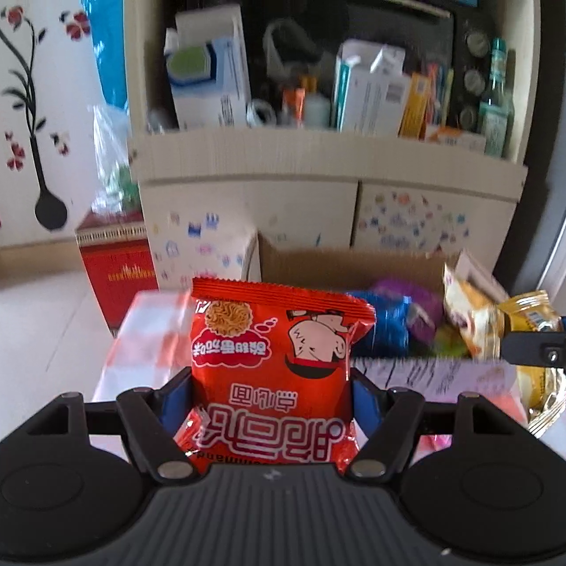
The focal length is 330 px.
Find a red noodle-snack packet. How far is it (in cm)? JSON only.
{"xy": [276, 361], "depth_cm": 13.2}
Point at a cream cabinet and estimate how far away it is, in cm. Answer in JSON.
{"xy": [320, 163], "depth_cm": 35.1}
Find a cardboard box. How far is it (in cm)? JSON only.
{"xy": [320, 262], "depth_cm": 41.5}
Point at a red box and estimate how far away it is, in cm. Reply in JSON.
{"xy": [117, 264], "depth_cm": 61.6}
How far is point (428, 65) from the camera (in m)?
0.332
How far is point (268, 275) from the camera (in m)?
0.426
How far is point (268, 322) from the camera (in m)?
0.142
